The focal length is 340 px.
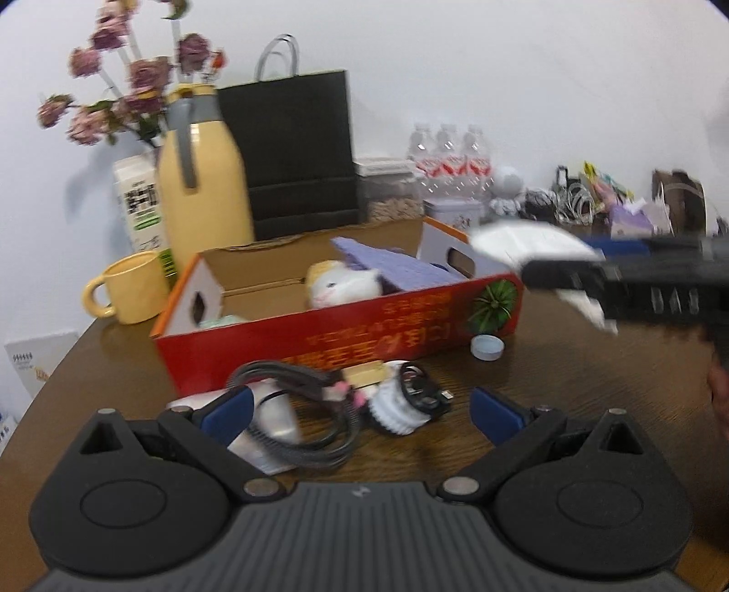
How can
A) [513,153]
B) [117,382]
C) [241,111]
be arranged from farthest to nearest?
[513,153], [241,111], [117,382]

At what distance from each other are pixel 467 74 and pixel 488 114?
0.108m

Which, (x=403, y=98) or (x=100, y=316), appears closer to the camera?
(x=100, y=316)

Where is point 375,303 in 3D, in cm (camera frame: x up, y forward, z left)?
(0.0, 25.5, -1.0)

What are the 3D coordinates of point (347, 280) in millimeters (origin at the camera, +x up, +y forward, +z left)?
(21, 300, 13)

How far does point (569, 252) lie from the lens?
7.15 inches

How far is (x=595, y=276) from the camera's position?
4.73 inches

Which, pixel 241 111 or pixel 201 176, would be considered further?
pixel 241 111

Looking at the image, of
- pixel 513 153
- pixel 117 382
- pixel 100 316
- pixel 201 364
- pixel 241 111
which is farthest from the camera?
pixel 513 153

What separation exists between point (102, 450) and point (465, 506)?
93mm

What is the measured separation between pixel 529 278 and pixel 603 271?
0.161 feet

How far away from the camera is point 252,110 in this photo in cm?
50.9

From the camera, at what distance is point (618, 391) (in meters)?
0.225

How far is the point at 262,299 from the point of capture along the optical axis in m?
0.431

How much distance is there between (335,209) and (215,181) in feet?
0.771

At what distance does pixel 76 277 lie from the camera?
65.1 cm

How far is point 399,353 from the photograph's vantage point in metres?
0.286

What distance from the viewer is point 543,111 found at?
672mm

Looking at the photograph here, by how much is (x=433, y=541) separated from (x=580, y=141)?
1021 millimetres

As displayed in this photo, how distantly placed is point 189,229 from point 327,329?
310 mm

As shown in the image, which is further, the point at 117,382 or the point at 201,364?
the point at 117,382

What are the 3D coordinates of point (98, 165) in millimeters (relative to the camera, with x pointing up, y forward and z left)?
(320, 557, 606)

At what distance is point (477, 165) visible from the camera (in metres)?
0.664
